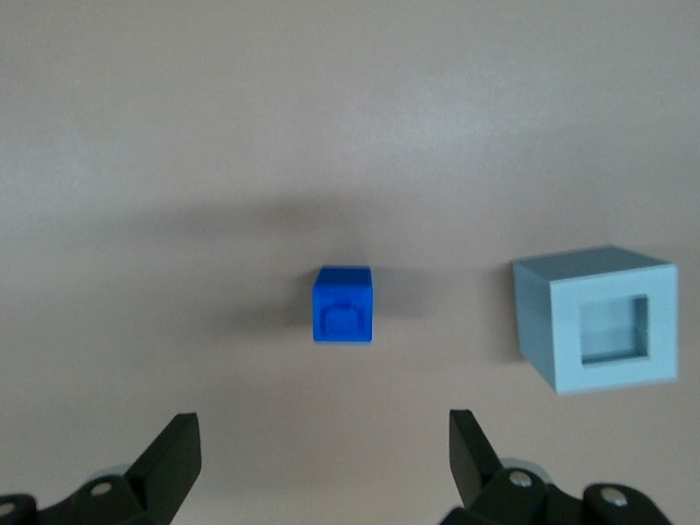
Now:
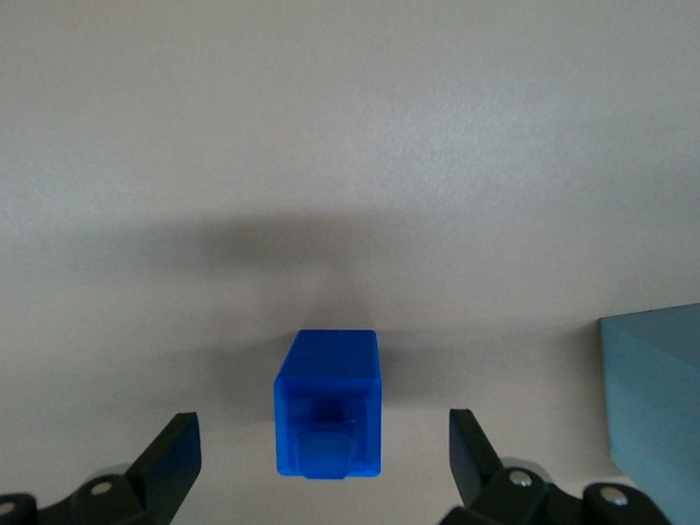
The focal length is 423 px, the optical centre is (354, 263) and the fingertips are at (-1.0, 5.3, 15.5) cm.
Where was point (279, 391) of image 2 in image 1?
[315, 293]
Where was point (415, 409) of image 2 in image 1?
[393, 318]
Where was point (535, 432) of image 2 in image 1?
[470, 335]
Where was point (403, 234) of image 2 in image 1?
[388, 205]
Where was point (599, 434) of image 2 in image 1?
[512, 337]
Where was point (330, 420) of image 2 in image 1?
[344, 309]
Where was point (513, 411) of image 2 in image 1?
[456, 321]
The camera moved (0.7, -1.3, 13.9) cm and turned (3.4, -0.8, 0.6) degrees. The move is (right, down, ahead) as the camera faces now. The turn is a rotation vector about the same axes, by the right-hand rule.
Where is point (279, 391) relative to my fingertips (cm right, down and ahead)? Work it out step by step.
Same point in image 1: (315, 293)
Lens distortion: small
Without the rotation = (315, 293) rotated by (-3.4, 0.8, -0.6) degrees = (321, 319)
Parallax in y = 319 - 391 = -72 px
Pixels from centre = 319 - 263 = 56 px
Depth = (focal length * move down - pixels from centre * move ahead) / parallax = (423 * (-1.3) - 56 * 13.9) / (-72) = (-549.9 - 778.4) / (-72) = -1328.3 / (-72) = 18.4 cm
Right of the camera = (x - centre x) * depth / focal length = (279 - 354) * 18.4 / 423 = -3.3 cm
Down from the camera = (y - centre y) * depth / focal length = (391 - 263) * 18.4 / 423 = 5.6 cm
From the fingertips = (right, down, depth) - fingertips = (-3.3, 5.6, 18.4) - (-1.0, 5.3, 15.5) = (-2.3, 0.3, 2.9) cm
If I closed now, would that point be between the fingertips? no
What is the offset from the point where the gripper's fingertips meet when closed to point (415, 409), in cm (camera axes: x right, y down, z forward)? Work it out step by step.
Same point in image 1: (393, 318)
Lens distortion: small
Without the rotation = (393, 318) rotated by (-3.4, 0.8, -0.6) degrees = (400, 343)
Parallax in y = 343 - 409 = -66 px
Pixels from centre = 343 - 263 = 80 px
Depth = (focal length * move down - pixels from centre * move ahead) / parallax = (423 * (-1.3) - 80 * 13.9) / (-66) = (-549.9 - 1112) / (-66) = -1661.9 / (-66) = 25.2 cm
Right of the camera = (x - centre x) * depth / focal length = (415 - 354) * 25.2 / 423 = 3.6 cm
Down from the camera = (y - centre y) * depth / focal length = (409 - 263) * 25.2 / 423 = 8.7 cm
From the fingertips = (right, down, depth) - fingertips = (3.6, 8.7, 25.2) - (-1.0, 5.3, 15.5) = (4.6, 3.4, 9.7) cm
If I closed now, would that point be between the fingertips? no
